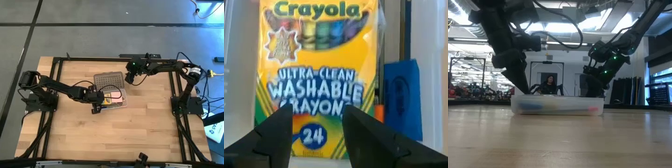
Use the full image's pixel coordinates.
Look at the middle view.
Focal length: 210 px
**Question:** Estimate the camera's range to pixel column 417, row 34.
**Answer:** 0.144 meters

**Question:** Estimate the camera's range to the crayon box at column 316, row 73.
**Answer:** 0.123 meters

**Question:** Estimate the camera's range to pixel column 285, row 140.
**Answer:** 0.074 meters

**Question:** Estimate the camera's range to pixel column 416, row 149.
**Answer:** 0.067 meters

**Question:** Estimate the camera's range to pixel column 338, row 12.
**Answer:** 0.126 meters

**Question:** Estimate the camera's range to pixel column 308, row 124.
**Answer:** 0.122 meters

